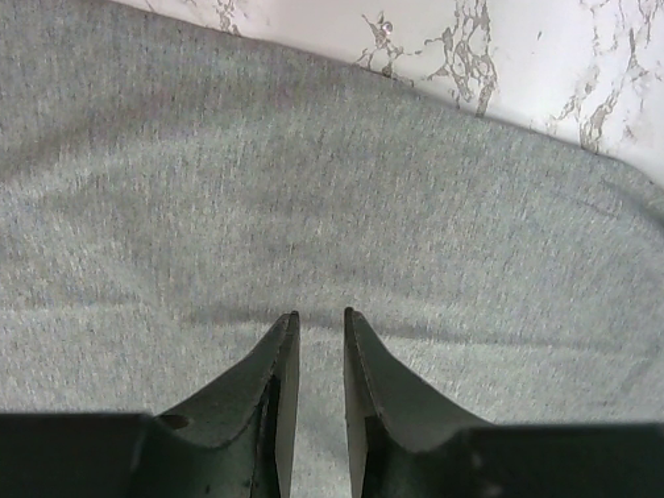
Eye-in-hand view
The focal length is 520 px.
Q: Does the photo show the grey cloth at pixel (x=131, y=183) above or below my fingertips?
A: above
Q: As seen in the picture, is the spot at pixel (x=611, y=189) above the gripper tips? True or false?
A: true
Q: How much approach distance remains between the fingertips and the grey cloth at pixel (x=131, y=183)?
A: 81 millimeters
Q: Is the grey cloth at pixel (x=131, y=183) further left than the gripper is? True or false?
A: true
